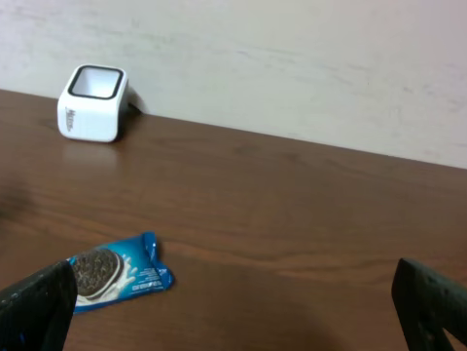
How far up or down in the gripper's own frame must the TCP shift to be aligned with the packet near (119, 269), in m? Down: 0.105 m.
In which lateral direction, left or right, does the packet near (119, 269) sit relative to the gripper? Left.
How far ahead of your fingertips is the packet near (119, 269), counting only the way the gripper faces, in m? 0.128 m.
